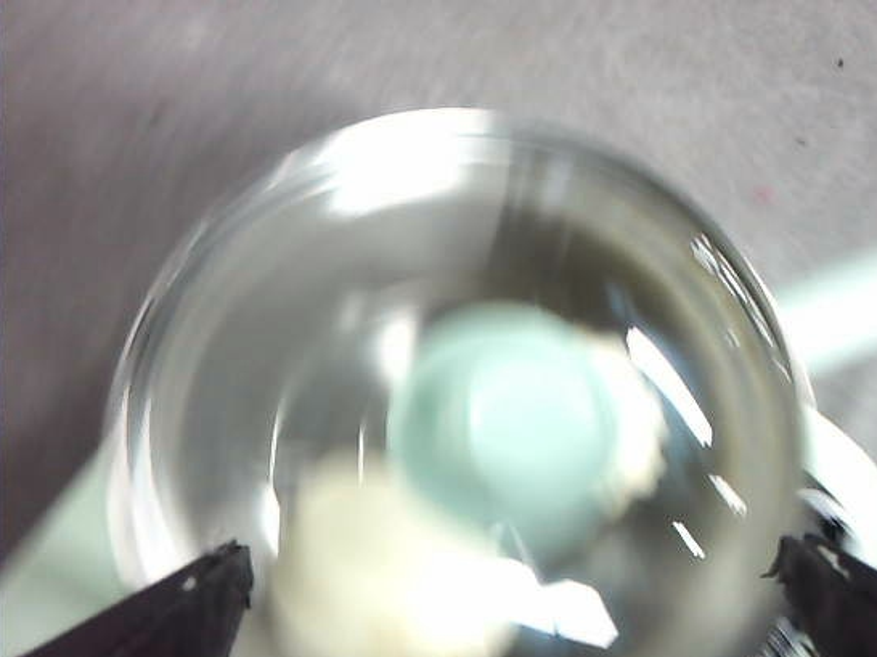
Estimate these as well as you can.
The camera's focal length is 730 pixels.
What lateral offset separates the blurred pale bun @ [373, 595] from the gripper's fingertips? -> From here, 0.039 m left.
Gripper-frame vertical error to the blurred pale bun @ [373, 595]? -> Move 0.045 m down.
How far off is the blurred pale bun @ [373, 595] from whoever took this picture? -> Its depth is about 0.187 m.
